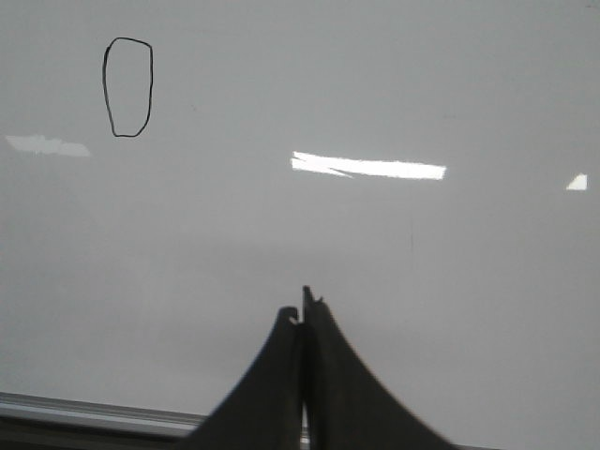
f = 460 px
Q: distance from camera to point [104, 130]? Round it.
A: 36 cm
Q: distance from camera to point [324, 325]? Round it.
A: 10 cm
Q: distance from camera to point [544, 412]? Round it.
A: 33 cm
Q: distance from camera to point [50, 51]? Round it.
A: 37 cm
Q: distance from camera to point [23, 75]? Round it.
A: 37 cm
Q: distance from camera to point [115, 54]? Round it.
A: 36 cm
